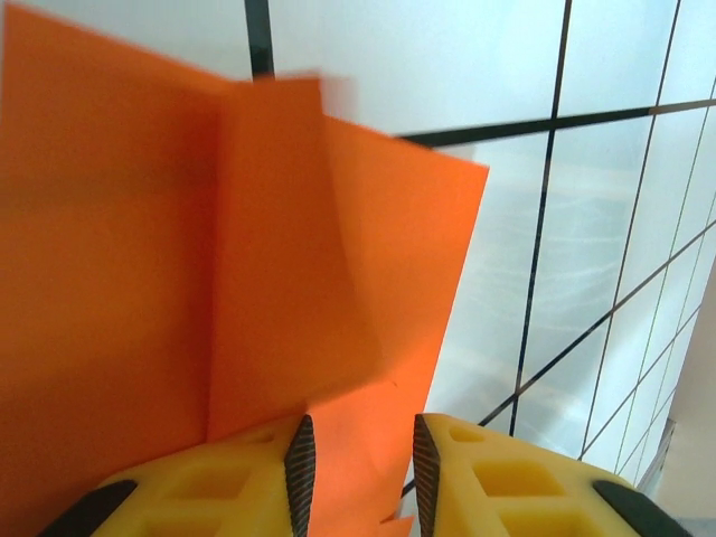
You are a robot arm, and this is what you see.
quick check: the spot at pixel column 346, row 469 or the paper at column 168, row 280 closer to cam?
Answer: paper at column 168, row 280
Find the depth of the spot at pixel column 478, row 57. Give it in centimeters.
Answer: 10.1
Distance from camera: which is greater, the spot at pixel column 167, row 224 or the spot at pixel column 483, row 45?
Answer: spot at pixel column 483, row 45
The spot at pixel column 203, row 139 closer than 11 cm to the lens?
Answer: yes
